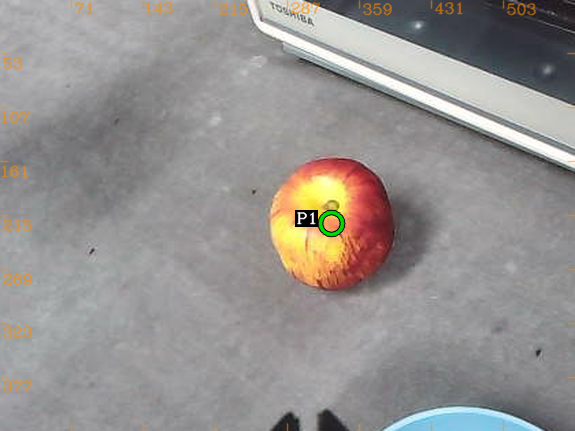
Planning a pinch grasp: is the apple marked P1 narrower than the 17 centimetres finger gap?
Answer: Yes
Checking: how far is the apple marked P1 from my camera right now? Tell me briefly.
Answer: Somewhere near 33.7 centimetres.
